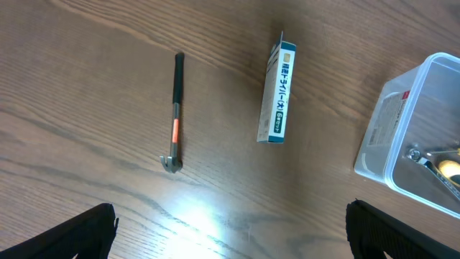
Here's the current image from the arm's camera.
How far are the gripper fingertips from the container seen at 427,107? No need to be exact. Tell me briefly.
Roughly 44cm.

How far are the gripper fingertips from the hammer? No need to be exact. Tell me briefly.
Roughly 24cm.

How far are the gripper fingertips from the sticker seen at 393,103? No need to be exact. Tell me briefly.
Roughly 35cm.

How far are the gripper fingertips from the box seen at 280,67? No need to be exact. Tell me briefly.
Roughly 25cm.

